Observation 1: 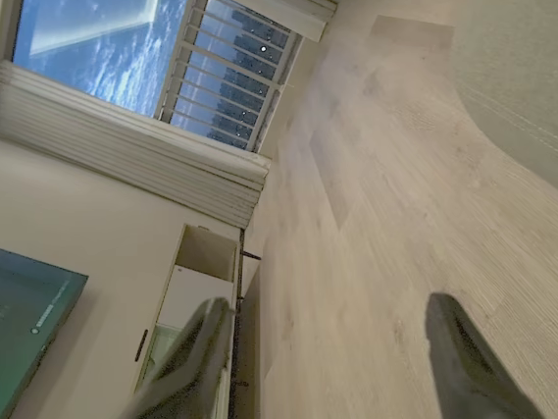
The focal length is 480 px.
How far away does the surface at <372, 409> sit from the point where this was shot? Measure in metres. About 1.05 metres.
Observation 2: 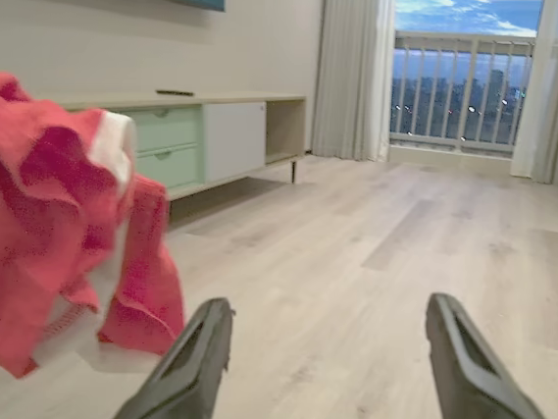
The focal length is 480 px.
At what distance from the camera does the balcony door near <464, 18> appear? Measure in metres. About 3.51 metres.
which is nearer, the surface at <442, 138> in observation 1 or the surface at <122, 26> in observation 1 The surface at <442, 138> in observation 1.
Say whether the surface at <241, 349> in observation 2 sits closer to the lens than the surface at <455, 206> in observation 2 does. Yes.
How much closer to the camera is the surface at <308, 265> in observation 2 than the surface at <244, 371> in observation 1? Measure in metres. 0.67 metres.
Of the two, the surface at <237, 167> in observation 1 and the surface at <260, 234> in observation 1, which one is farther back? The surface at <237, 167> in observation 1.
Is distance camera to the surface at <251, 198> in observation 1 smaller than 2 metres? No.
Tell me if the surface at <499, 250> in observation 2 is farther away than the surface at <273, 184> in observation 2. No.
